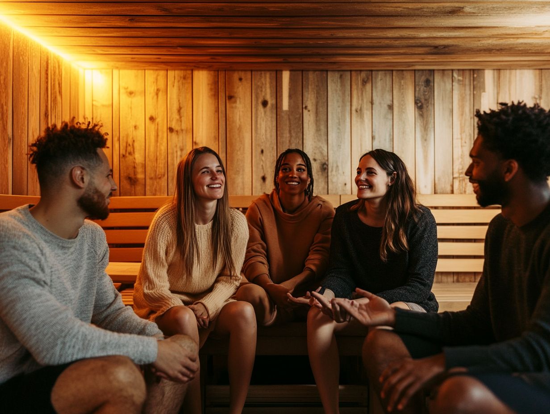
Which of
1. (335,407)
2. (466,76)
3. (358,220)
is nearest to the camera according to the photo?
(335,407)

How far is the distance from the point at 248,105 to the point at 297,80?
1.38 feet

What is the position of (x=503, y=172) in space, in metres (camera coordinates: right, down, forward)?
(0.69, -0.10, 1.34)

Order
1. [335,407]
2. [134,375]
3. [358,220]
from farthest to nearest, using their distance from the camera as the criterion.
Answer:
[358,220] > [335,407] > [134,375]

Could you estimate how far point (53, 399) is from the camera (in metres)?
1.14

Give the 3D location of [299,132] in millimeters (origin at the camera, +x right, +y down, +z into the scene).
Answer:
(186, -569, 3410)

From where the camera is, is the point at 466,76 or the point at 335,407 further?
the point at 466,76

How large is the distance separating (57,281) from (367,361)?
984mm

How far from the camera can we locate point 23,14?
2400mm

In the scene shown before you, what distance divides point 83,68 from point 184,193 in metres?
1.90

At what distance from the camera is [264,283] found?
2254 millimetres

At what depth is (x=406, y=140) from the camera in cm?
342

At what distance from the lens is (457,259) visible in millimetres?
3256

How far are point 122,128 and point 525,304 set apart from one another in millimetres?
2997

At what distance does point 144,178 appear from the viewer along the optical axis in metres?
3.43

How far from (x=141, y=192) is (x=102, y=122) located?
0.61 meters

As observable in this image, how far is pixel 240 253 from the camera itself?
84.8 inches

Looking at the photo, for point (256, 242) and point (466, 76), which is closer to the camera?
point (256, 242)

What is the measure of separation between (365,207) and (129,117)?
206 cm

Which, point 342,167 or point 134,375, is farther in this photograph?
point 342,167

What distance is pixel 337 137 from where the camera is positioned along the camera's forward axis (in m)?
3.41

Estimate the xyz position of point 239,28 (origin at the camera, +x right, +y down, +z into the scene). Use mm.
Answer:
(-209, -1040, 2596)

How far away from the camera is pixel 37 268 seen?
3.98 ft
